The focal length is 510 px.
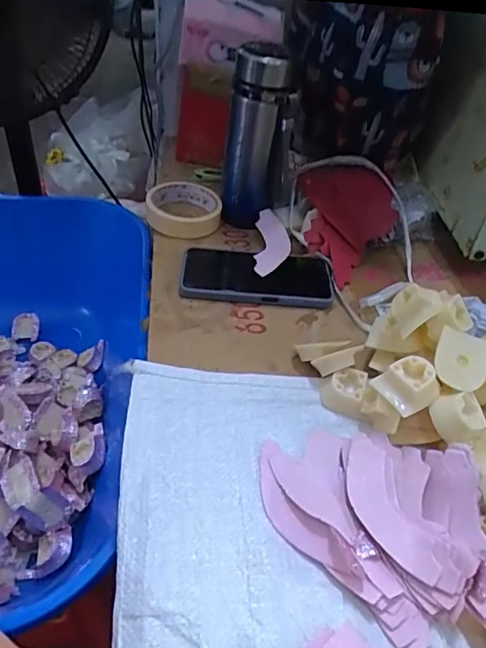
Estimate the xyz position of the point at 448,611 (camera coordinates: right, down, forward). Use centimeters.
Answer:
(12.8, 17.8, 31.7)

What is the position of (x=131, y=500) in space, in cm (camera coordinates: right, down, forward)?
(-8.0, 12.7, 36.8)

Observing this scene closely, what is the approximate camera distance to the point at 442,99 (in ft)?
1.990

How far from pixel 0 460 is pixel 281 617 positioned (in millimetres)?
349

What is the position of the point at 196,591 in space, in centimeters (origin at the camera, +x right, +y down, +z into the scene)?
(-3.0, 17.1, 32.8)

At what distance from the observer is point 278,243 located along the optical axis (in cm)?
59.8

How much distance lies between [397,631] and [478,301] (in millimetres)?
354

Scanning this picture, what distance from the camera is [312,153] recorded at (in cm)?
65.4

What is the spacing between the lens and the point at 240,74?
1.767ft

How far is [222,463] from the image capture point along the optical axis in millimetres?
400

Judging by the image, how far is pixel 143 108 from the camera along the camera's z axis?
135.3cm

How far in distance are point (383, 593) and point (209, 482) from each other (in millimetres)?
140

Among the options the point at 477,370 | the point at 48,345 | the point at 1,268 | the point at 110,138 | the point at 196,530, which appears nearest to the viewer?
the point at 196,530

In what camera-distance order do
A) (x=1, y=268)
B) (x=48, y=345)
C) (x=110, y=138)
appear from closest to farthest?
(x=48, y=345), (x=1, y=268), (x=110, y=138)

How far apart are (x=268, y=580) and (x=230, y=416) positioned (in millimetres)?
133

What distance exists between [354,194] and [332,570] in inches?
17.37

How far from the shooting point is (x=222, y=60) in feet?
2.214

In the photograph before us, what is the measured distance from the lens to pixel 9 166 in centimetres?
206.7

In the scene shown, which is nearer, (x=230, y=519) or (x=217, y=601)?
(x=217, y=601)

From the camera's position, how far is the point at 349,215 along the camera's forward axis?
2.030 feet

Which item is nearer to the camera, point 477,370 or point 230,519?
point 230,519

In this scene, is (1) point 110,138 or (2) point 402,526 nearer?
(2) point 402,526

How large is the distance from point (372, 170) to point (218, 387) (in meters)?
0.366
